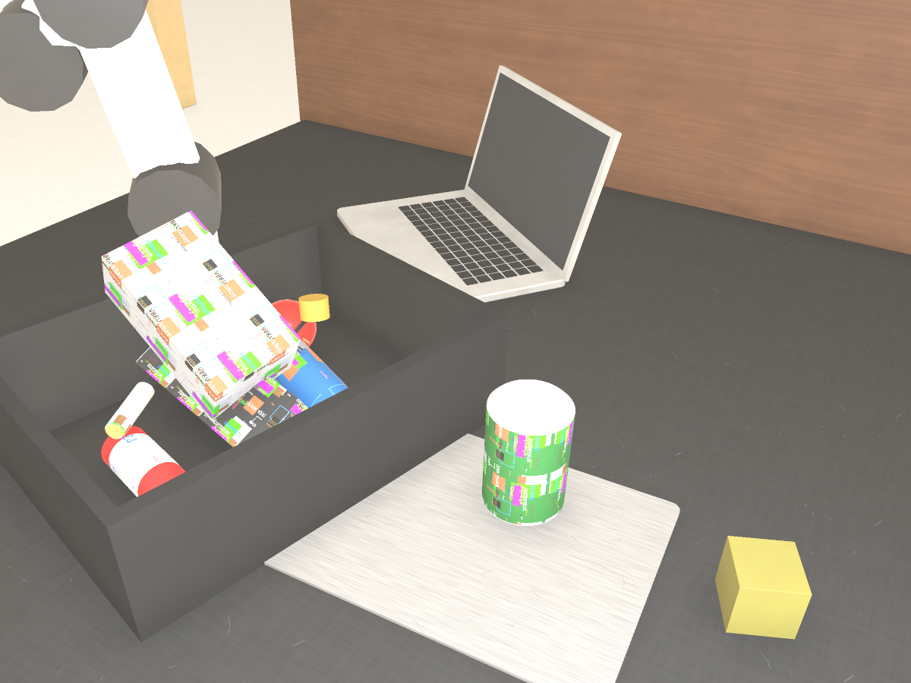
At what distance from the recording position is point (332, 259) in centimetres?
94.3

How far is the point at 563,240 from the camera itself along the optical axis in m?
1.07

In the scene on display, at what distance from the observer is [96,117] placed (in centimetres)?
362.0

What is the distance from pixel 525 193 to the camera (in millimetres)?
1154

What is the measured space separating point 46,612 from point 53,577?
0.115 ft

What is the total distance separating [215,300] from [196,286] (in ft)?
0.07

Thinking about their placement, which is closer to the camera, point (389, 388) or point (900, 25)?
point (389, 388)

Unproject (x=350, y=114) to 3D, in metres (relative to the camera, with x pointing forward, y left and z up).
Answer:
(1.567, 0.202, 0.438)

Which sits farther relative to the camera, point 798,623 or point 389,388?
point 389,388

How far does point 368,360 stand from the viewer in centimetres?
91.7

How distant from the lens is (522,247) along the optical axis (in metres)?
1.15

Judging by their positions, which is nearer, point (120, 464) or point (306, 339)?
point (120, 464)

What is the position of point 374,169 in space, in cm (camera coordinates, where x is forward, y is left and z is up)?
(141.2, 14.0, 29.8)

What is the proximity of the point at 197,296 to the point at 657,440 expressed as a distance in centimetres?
46.1

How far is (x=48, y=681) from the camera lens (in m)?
0.58

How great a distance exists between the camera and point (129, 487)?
712mm

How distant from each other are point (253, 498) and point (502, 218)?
0.69 meters
